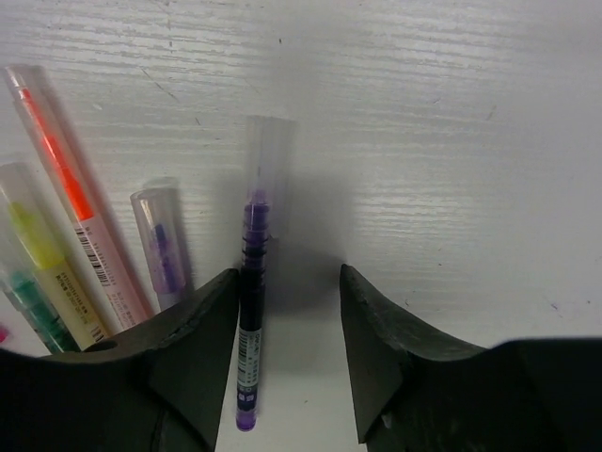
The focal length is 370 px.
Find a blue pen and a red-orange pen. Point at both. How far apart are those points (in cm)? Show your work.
Blue pen: pixel (153, 204), depth ~ 13.3 cm
Red-orange pen: pixel (40, 122), depth ~ 12.3 cm
Offset in the image plane ~ 4.3 cm
Depth offset = 13.3 - 12.3 = 1.0 cm
Straight-line distance = sqrt(offset in the image plane**2 + depth offset**2) = sqrt(4.3**2 + 1.0**2) = 4.4 cm
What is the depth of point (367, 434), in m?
0.092
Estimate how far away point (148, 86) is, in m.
0.121
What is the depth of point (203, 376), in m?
0.094
